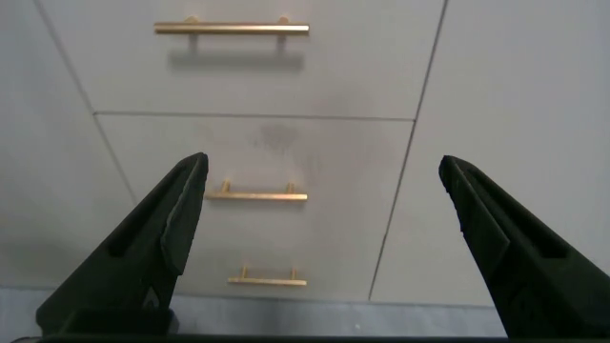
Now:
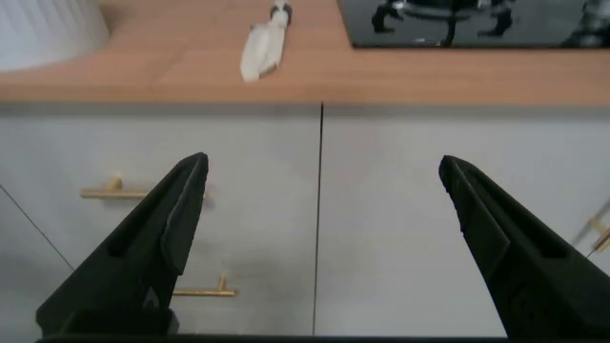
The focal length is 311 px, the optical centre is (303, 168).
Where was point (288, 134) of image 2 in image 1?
out of view
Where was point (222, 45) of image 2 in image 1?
out of view
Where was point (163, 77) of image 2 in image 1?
out of view
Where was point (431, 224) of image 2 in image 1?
[538, 125]
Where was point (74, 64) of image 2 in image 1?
out of view
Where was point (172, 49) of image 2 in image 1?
out of view
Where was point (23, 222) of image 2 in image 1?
[62, 106]
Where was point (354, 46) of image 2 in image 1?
out of view
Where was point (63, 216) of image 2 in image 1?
[110, 97]
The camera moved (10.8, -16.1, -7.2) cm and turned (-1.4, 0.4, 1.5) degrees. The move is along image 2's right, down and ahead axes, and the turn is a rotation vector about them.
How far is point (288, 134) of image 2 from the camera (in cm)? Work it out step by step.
Match in image 1: out of view, so can't triangulate
Depth ~ 34.9 cm
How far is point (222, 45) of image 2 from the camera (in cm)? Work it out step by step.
Match in image 1: out of view, so can't triangulate
Depth ~ 34.2 cm
